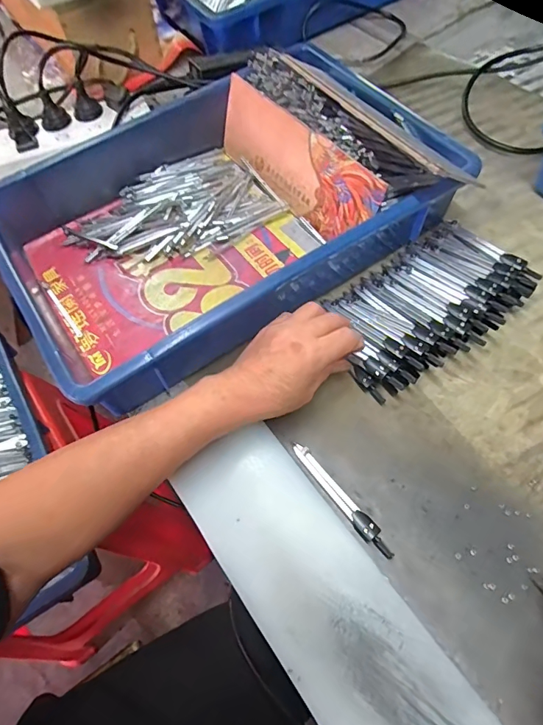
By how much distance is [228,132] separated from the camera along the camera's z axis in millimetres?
529

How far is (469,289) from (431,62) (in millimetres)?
411

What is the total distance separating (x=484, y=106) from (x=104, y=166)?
46.8 cm

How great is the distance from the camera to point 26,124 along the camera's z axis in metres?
0.540

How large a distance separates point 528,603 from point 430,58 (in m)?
0.679

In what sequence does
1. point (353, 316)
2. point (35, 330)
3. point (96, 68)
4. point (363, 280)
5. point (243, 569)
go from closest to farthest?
point (243, 569) < point (35, 330) < point (353, 316) < point (363, 280) < point (96, 68)

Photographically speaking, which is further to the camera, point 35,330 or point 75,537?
point 35,330

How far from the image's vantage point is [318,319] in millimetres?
346

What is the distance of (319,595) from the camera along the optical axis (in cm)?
29.4

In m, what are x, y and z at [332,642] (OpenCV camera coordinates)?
(0.042, 0.193, 0.279)

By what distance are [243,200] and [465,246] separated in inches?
9.58

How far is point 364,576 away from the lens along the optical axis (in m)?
0.301

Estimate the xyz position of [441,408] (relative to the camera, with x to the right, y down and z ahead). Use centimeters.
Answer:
(15.0, 4.1, 37.4)

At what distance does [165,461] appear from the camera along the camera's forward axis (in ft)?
0.993

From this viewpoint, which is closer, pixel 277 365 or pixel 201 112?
pixel 277 365

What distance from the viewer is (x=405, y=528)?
32.3 centimetres

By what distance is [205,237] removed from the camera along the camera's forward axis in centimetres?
47.6

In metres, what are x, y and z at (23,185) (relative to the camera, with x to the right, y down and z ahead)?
(-0.253, -0.179, 0.450)

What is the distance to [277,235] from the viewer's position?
48.2 centimetres

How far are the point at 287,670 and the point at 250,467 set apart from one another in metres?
0.144

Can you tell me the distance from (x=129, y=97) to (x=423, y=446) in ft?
1.780

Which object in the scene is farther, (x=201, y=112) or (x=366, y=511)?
(x=201, y=112)

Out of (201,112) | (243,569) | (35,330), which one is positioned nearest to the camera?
(243,569)
